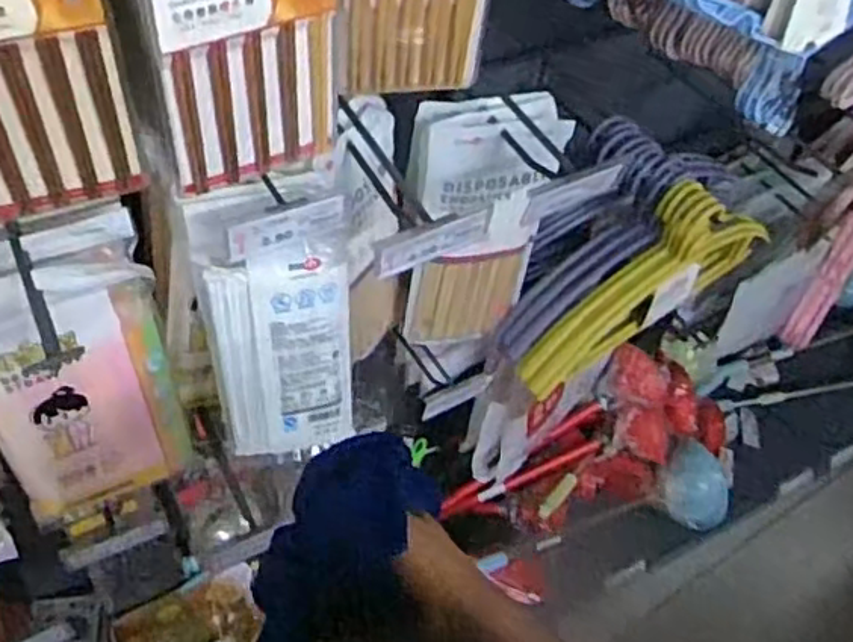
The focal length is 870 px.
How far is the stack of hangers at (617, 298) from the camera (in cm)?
98.2
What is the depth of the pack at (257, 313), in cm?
77.2
